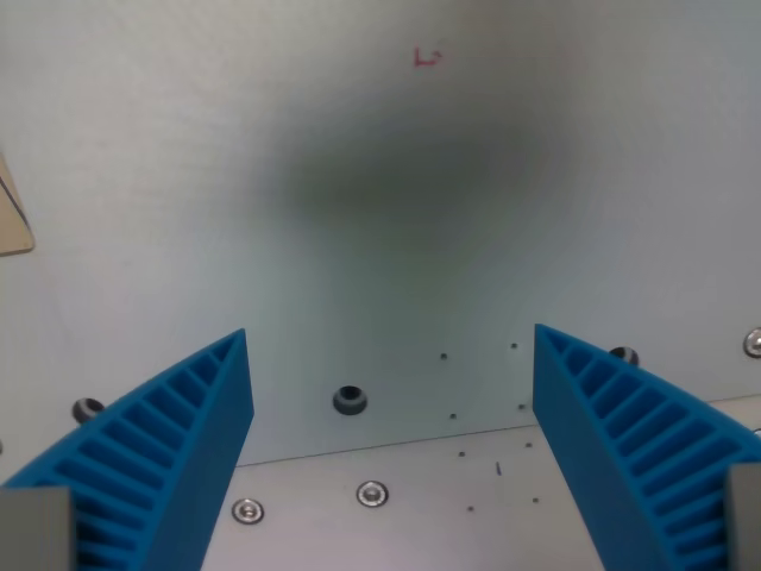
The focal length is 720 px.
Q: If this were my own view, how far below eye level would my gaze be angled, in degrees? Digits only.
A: 68
